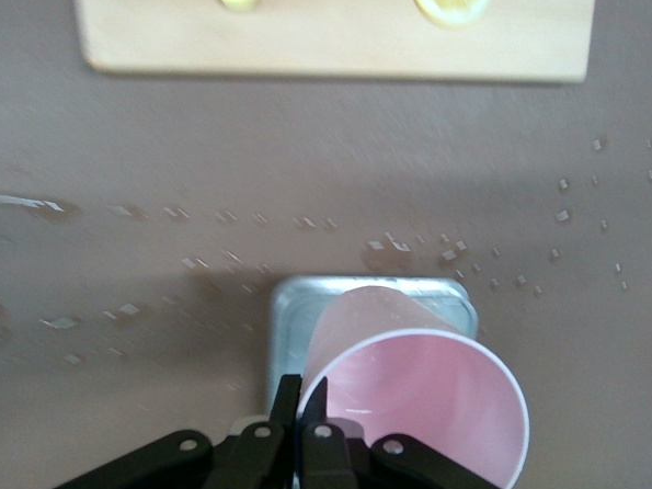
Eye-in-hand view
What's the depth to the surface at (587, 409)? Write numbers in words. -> thirty-nine centimetres
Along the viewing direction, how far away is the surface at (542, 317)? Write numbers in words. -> thirty-six centimetres
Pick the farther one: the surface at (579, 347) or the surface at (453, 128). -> the surface at (579, 347)
